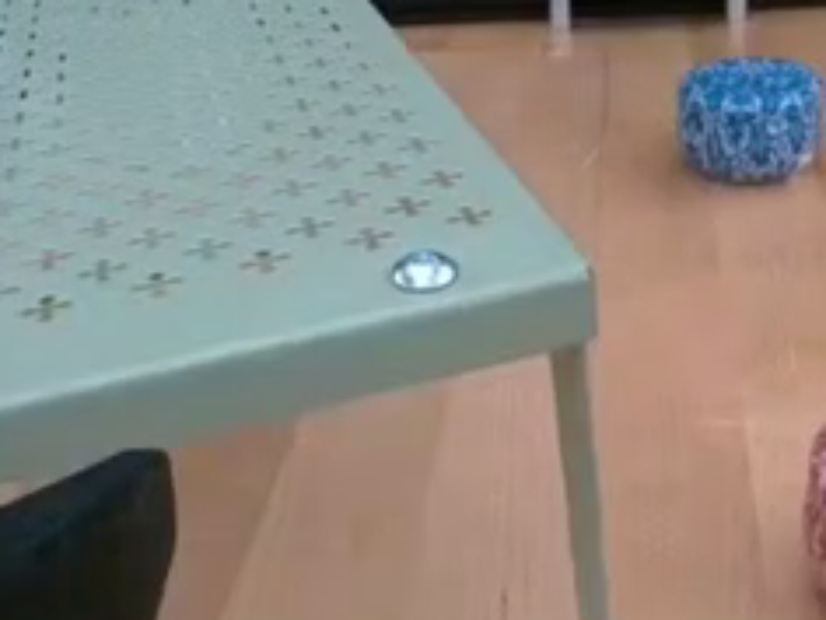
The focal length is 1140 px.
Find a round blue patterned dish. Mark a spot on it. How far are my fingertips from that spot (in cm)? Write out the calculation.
Where the fingertips would meet: at (577, 504), depth ≈ 11.0 cm
Round blue patterned dish: at (747, 96), depth ≈ 48.7 cm
Forward = object depth − fingertip depth = 48.7 − 11.0 = 37.7 cm
Right of the fingertips ≈ 10.8 cm
Down from the fingertips ≈ -10.9 cm
Straight-line distance = √(forward² + right² + down²) = √(37.7² + 10.8² + (-10.9)²) = 40.7 cm
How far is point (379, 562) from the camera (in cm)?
31.7
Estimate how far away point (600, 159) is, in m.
0.54
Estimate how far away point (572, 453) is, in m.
0.18
